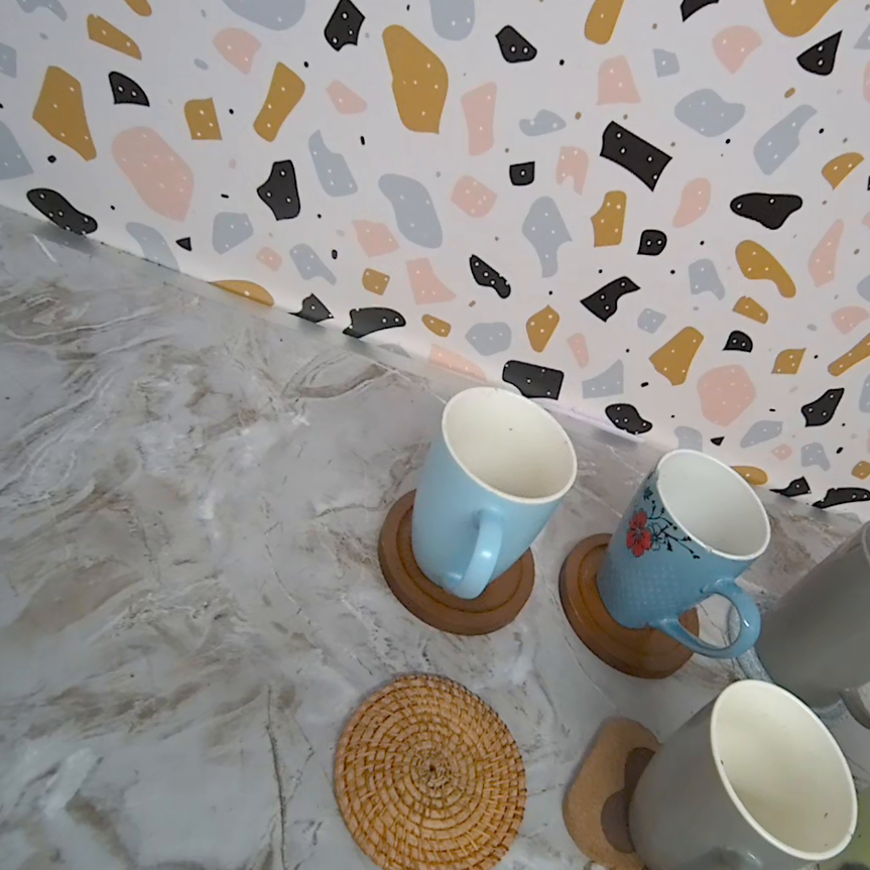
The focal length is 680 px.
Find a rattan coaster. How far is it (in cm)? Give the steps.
Pixel: (426, 752)
Endpoints: (349, 721), (510, 844)
Apparent span = √((510 − 349)² + (844 − 721)²) = 203 px
Physical span ≈ 10.5 cm
Depth = focal length × physical span / apparent span = 680 × 10.5 / 203 = 35.2 cm
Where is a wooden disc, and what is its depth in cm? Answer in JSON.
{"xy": [467, 617], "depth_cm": 42.6}
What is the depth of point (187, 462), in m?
0.430
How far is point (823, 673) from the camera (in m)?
0.476
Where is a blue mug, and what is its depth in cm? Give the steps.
Pixel: (648, 592)
Endpoints: (667, 633), (729, 467)
Apparent span = √((729 − 667)² + (633 − 467)²) = 177 px
Physical span ≈ 11.1 cm
Depth = focal length × physical span / apparent span = 680 × 11.1 / 177 = 42.6 cm
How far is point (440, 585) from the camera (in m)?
0.428
